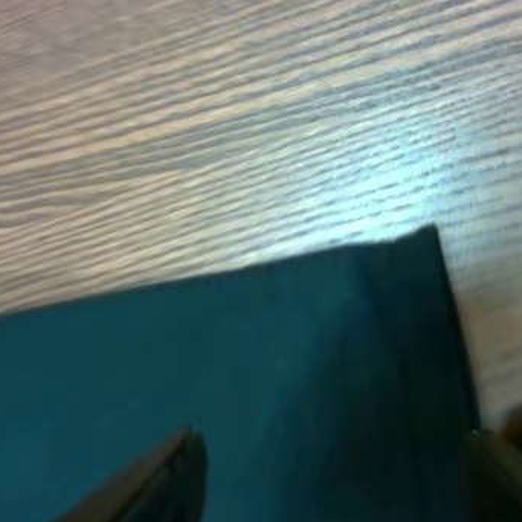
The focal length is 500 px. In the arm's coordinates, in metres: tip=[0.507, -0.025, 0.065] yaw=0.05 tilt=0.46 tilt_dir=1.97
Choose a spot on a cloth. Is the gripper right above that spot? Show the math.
Cloth: pixel (293, 356)
Where the gripper would land: (366, 381)
Error right in the image ~ -0.024 m
Error up in the image ~ 0.007 m
Image right, in the arm's axes = (cos(yaw), sin(yaw)) = (cos(0.05), sin(0.05)) = (0.999, 0.050)
Image up, in the arm's axes = (-sin(yaw), cos(yaw)) = (-0.050, 0.999)
Move = error right * image right + error up * image up = -0.024 * (0.999, 0.050) + 0.007 * (-0.050, 0.999) = (-0.024, 0.006) m
Goal = tip + move = (0.507, -0.025) + (-0.024, 0.006) = (0.483, -0.019) m
Distance to move = sqrt((-0.024)**2 + 0.006**2) = 0.025 m
Lined up (within 0.02 m)? 0.025 >= 0.02, so no
